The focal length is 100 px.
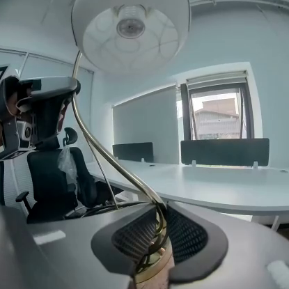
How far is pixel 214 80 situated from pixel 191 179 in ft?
3.625

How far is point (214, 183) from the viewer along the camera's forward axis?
474 mm

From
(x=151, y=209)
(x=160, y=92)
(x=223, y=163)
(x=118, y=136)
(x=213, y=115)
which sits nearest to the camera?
(x=151, y=209)

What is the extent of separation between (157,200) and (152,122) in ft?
4.429

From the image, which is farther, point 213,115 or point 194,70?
point 213,115

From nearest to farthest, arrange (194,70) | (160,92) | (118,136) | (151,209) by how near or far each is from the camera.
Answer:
1. (151,209)
2. (194,70)
3. (160,92)
4. (118,136)

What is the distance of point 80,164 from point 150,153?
0.739 meters

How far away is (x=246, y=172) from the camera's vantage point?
1.674ft

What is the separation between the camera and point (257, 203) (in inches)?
8.43

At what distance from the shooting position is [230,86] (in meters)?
0.853

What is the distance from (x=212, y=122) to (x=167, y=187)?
0.986m

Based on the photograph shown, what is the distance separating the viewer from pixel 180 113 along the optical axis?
123.5 centimetres

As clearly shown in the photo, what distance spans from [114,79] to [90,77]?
0.420 m

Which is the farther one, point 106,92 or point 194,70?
point 106,92

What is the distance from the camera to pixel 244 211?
233 mm

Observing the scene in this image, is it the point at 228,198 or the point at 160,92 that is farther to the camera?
the point at 160,92

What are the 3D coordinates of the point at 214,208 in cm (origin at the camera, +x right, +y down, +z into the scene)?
(26.3, 24.7, 30.5)

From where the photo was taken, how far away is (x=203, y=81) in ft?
3.213

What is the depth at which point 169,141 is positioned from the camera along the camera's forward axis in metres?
1.253

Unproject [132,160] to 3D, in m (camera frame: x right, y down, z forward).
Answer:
(-0.161, 0.213, 1.414)

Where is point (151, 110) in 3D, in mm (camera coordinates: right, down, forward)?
(85, -462, 1399)

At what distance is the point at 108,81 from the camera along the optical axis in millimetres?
1784

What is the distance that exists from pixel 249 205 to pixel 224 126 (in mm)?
1026
